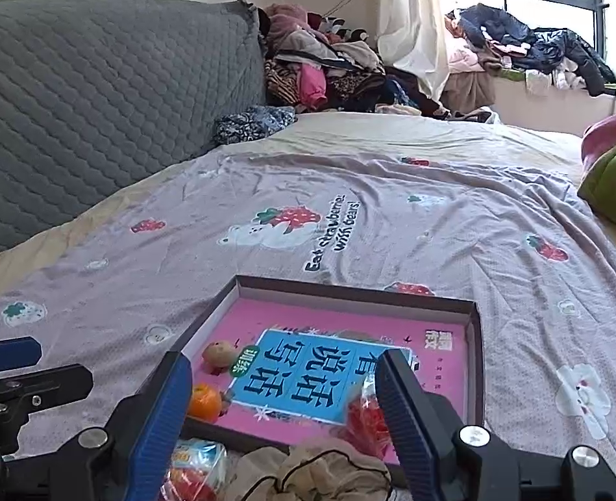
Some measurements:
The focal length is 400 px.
Query: Of pixel column 240, row 297 and pixel column 604, row 379, which sits deeper in the scene? Reply in plain English.
Result: Pixel column 240, row 297 is further away.
Query: Work out which of pixel column 484, row 236 and pixel column 509, row 73 is closer to the camera. Reply in plain English.
Result: Pixel column 484, row 236 is closer.
Query: I'm trying to tell which is farther from the camera, pixel column 151, row 479 or pixel column 212, row 81. Reply in plain English.
Result: pixel column 212, row 81
Query: Where along the depth axis is pixel column 511, row 51, counting from the camera, in cm? Reply in plain English.
Result: Approximately 232.7 centimetres.
Query: In the actual world, pixel column 240, row 297 is how far from pixel column 484, row 236, in cm? Reply in plain English.
Result: My estimate is 39.8 centimetres.
